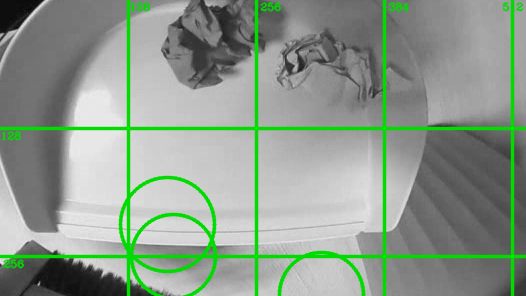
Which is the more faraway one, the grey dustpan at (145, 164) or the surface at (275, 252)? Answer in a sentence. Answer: Out of the grey dustpan at (145, 164) and the surface at (275, 252), the one further from the camera is the surface at (275, 252).
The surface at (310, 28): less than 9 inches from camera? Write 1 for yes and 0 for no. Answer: 1
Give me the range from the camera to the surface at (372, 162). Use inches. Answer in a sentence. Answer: From the viewpoint of this photo, the surface at (372, 162) is 6.4 inches away.
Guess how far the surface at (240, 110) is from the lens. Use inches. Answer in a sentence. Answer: From the lens, the surface at (240, 110) is about 5.8 inches away.
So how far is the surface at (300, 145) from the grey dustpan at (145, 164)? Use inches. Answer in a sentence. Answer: Measured in 3D, the distance from the surface at (300, 145) to the grey dustpan at (145, 164) is 3.0 inches.
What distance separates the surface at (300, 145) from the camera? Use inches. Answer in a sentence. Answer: The distance from the camera to the surface at (300, 145) is 6.1 inches.
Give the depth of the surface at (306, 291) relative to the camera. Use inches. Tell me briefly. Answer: The depth of the surface at (306, 291) is 13.5 inches.
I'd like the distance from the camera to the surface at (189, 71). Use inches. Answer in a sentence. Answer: Along the camera's viewing axis, the surface at (189, 71) is 5.0 inches out.
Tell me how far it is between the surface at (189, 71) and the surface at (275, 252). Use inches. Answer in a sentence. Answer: As the crow flies, the surface at (189, 71) to the surface at (275, 252) is 9.1 inches.
